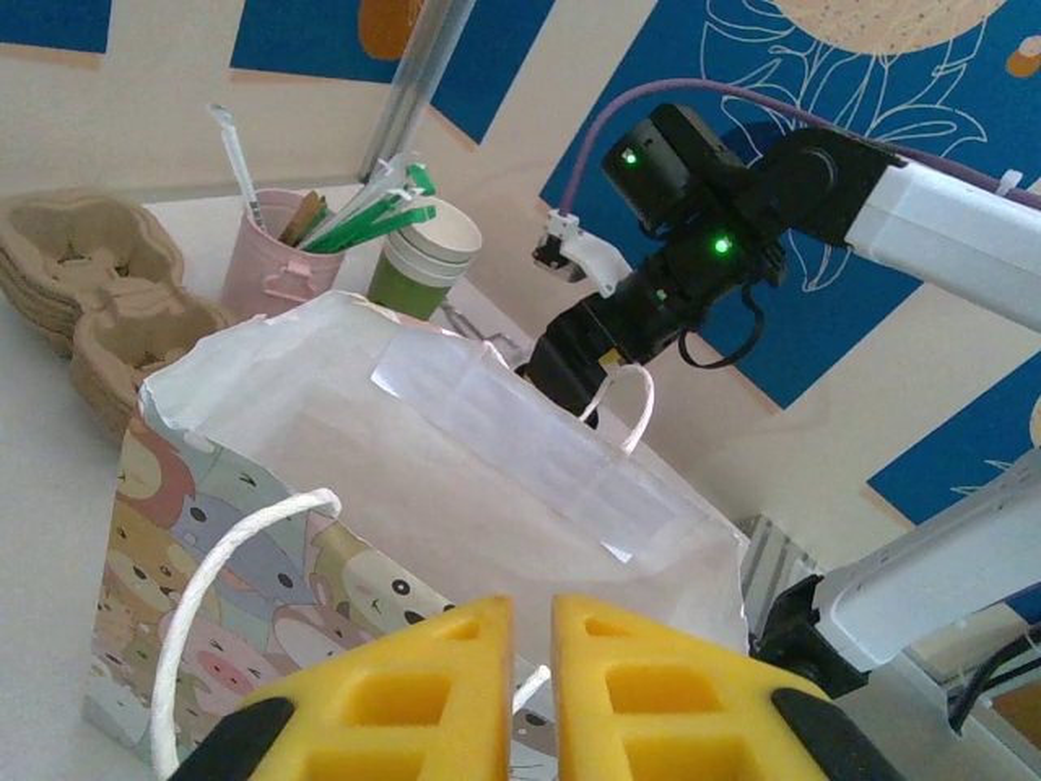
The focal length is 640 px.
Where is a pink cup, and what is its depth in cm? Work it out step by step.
Pixel: (272, 277)
Edge pixels: (234, 245), (336, 274)
Span in pixels = sqrt((336 - 234)^2 + (274 - 245)^2) = 106 px
Real span: about 8.6 cm
Depth = focal length * real span / span in pixels = 640 * 8.6 / 106 = 51.9 cm
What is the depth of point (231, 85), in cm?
67.7
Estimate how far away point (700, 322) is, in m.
0.465
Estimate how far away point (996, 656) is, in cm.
72.5
